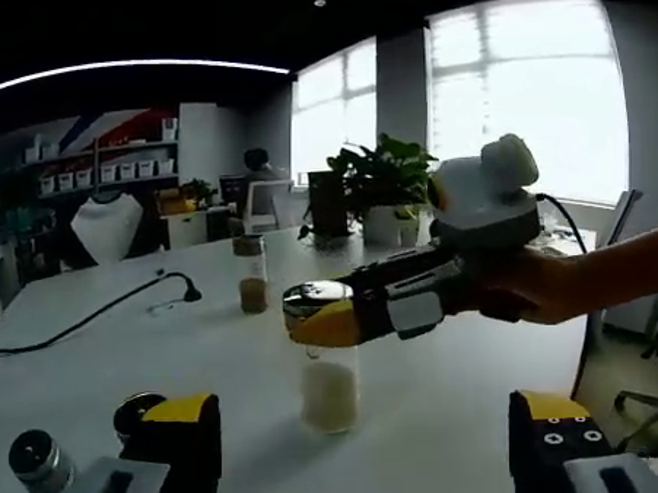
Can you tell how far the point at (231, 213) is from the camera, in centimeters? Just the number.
300.1
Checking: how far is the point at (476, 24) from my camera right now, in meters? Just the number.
1.918
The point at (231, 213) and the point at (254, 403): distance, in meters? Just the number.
2.924
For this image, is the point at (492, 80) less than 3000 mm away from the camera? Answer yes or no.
Yes
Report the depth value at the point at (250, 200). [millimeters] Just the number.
2414
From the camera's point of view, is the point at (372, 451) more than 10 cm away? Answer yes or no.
Yes
